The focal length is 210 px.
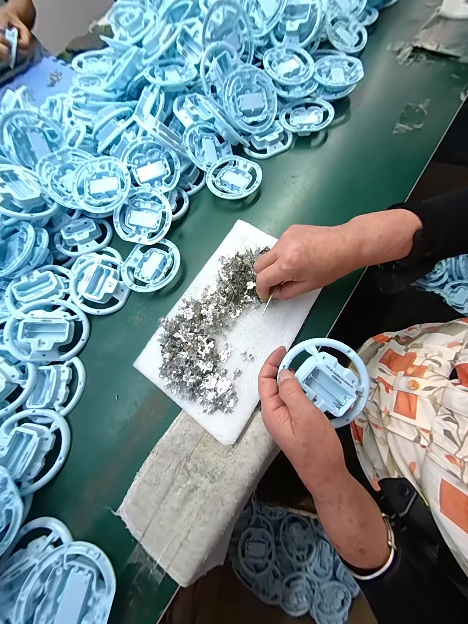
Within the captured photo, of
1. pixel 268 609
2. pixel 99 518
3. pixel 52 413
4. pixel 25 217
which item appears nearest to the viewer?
pixel 99 518

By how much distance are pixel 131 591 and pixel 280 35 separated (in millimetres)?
997

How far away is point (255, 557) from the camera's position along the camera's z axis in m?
0.634

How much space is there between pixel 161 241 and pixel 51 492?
0.407m

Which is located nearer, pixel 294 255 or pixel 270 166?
pixel 294 255

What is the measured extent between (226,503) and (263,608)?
77.1 centimetres

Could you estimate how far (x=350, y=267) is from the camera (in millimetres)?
247

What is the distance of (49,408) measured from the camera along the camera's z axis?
12.22 inches

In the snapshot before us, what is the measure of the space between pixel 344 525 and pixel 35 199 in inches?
24.39

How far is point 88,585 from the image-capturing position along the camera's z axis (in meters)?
0.237

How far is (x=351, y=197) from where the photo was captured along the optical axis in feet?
1.265

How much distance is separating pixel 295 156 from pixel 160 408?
1.780 feet

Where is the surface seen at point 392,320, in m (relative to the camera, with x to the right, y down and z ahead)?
(0.409, 0.022, 0.530)

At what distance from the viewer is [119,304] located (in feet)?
1.174

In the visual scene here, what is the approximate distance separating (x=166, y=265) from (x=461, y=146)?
3.122ft

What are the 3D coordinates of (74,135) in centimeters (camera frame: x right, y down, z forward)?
(-32.5, -36.0, 41.8)

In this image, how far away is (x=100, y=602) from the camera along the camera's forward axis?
23.6 cm

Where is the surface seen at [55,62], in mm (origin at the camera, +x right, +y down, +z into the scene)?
(-620, -866, 712)

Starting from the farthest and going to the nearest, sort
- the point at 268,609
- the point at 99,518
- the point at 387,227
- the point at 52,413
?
the point at 268,609 → the point at 52,413 → the point at 99,518 → the point at 387,227

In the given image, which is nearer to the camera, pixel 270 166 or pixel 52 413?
pixel 52 413

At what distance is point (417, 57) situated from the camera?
1.555 ft

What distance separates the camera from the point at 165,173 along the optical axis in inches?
15.26

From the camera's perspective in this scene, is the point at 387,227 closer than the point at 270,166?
Yes
